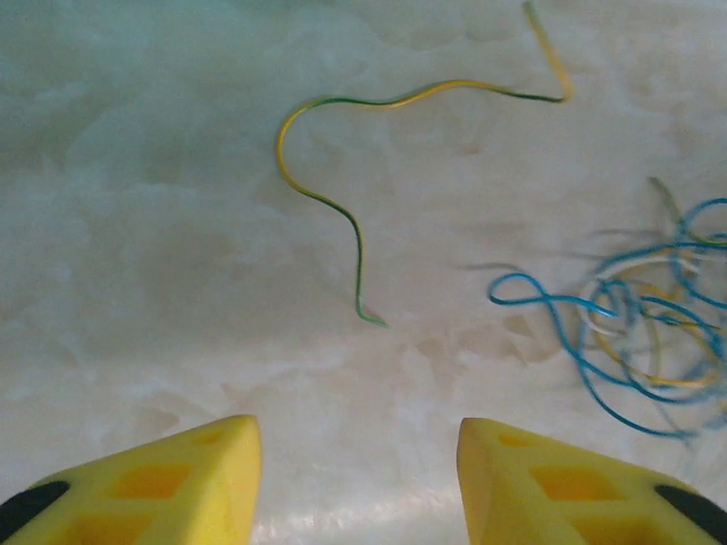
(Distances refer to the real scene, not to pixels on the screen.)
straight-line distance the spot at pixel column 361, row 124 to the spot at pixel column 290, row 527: 14 cm
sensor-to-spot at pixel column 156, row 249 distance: 14 cm
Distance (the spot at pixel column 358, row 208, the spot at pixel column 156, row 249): 7 cm
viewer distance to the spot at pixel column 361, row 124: 16 cm
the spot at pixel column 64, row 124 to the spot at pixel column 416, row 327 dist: 13 cm
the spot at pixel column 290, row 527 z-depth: 15 cm
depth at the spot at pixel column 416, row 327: 16 cm
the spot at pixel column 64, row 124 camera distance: 14 cm
